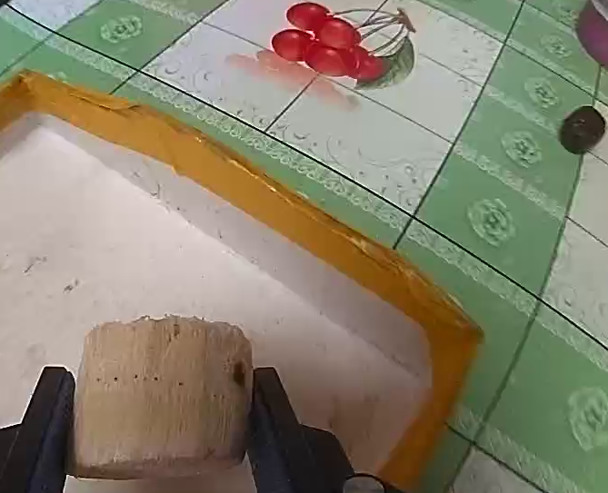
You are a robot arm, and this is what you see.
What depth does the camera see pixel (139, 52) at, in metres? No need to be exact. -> 0.24
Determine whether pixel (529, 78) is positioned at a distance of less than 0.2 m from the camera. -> No.
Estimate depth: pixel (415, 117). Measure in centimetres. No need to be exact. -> 24
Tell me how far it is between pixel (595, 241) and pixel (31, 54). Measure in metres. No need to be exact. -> 0.27
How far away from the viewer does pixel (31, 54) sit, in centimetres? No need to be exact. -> 24
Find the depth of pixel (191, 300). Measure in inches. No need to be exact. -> 7
